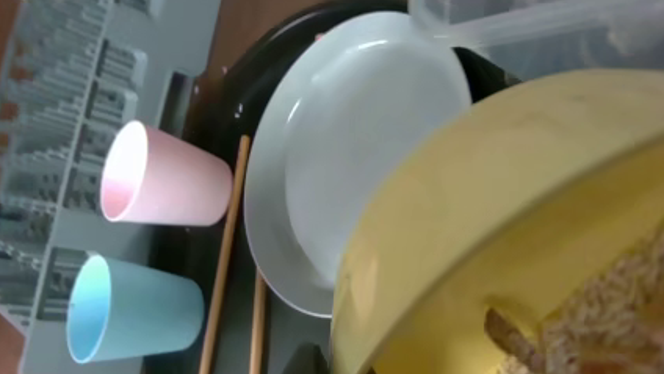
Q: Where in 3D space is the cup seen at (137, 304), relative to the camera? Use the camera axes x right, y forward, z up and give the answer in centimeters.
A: (-13.7, 36.2, -8.7)
